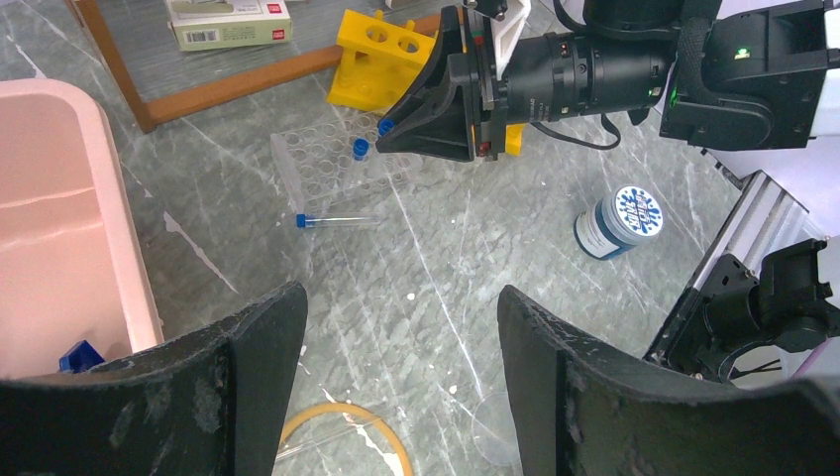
To place the blue cap at column 386, row 124 at the pink bin at column 74, row 282, which direction across the image would it travel, left or right? left
Direction in the image for moving the blue cap at column 386, row 124 to the pink bin at column 74, row 282? Answer up or down. down
